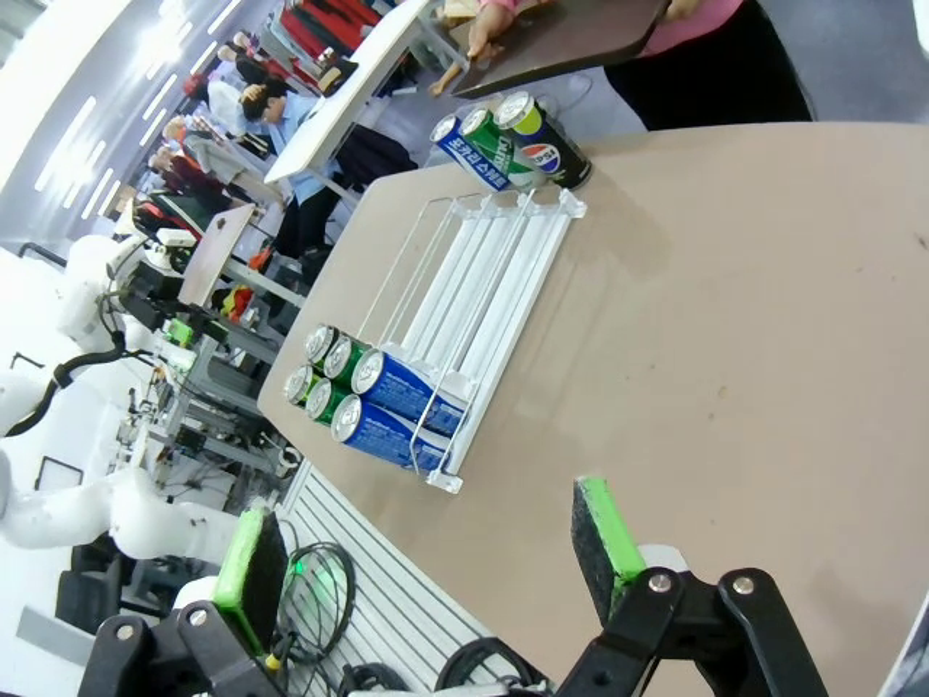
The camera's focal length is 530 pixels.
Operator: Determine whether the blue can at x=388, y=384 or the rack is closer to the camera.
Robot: the blue can
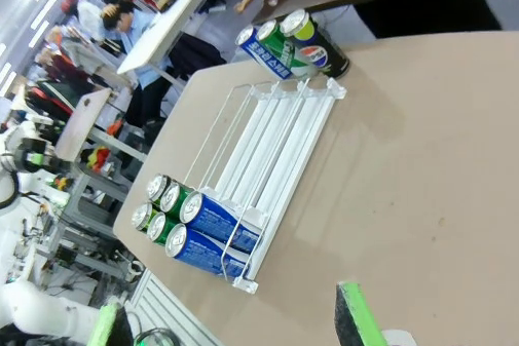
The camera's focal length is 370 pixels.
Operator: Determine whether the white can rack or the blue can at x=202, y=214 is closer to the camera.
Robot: the blue can
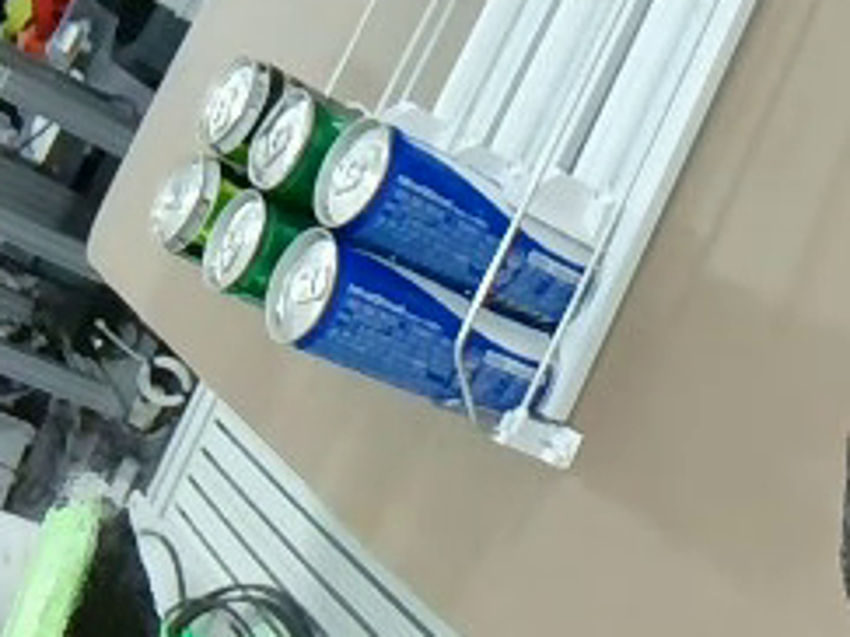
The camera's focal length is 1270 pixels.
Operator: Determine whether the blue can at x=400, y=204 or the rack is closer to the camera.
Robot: the blue can
